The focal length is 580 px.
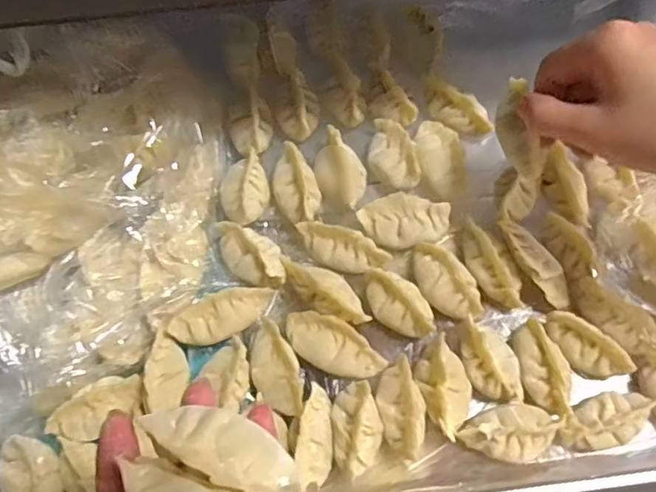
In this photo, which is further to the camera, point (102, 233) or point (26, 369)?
point (102, 233)

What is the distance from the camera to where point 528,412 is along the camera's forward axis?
339 mm

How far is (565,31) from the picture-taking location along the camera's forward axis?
0.453 metres

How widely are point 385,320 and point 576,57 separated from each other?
0.184 metres

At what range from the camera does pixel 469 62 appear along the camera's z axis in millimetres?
463

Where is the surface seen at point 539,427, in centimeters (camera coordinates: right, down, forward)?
(12.1, 10.4, 33.1)

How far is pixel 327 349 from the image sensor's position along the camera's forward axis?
0.355 m

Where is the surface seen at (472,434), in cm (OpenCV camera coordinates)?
(8.4, 11.0, 33.9)

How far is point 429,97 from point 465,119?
3.1 cm

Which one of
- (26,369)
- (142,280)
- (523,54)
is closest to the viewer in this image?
(26,369)

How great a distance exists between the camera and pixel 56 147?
36.7 cm

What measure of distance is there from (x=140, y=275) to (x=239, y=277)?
0.061 m

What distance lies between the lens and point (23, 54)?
351 mm

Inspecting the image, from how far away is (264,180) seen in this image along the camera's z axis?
1.309 ft

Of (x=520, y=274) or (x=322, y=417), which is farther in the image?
(x=520, y=274)

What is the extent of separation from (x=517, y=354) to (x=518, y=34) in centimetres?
25.5

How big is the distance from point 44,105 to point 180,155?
0.085 meters

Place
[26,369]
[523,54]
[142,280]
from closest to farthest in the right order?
[26,369] < [142,280] < [523,54]

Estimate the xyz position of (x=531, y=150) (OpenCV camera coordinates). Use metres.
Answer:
(0.116, -0.054, 0.328)

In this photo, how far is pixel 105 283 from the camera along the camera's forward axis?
0.361 metres

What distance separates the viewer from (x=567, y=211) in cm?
38.6

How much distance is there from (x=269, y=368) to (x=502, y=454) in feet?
0.472
